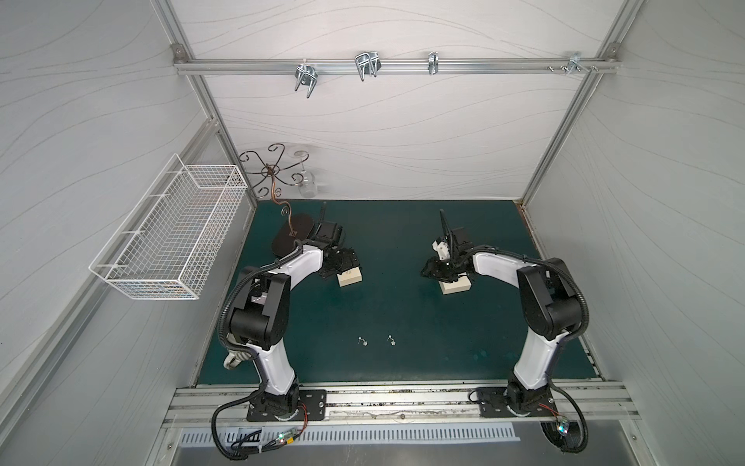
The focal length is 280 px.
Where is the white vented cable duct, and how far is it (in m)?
(507, 432), 0.720 m
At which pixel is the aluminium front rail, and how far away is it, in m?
(198, 408), 0.754 m
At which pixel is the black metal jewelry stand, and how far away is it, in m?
(271, 170), 0.884 m
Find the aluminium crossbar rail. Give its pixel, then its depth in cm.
(182, 66), 78.3 cm
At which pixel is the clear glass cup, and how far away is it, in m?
(308, 188), 1.015 m
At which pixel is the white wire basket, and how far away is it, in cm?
(169, 246), 69.5 cm
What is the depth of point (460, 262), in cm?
75.8
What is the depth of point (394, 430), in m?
0.720
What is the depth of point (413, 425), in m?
0.726
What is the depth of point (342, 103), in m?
0.924
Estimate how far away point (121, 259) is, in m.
0.582
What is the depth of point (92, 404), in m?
0.551
